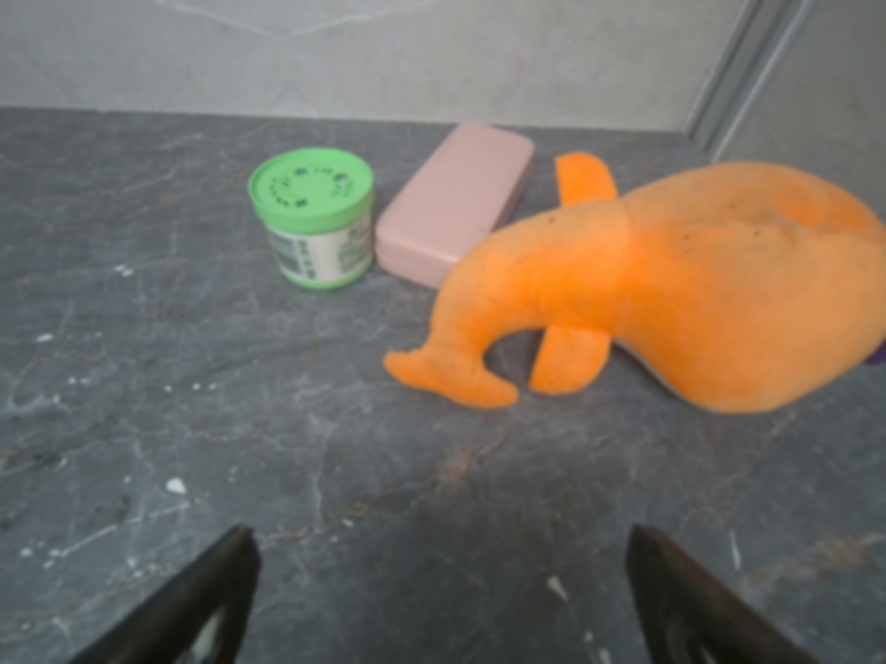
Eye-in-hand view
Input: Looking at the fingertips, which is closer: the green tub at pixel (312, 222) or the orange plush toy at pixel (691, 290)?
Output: the orange plush toy
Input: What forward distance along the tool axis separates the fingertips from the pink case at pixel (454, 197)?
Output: around 19.6 centimetres
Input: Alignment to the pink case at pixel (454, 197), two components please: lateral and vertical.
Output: 0.1 centimetres to the right and 4.7 centimetres up
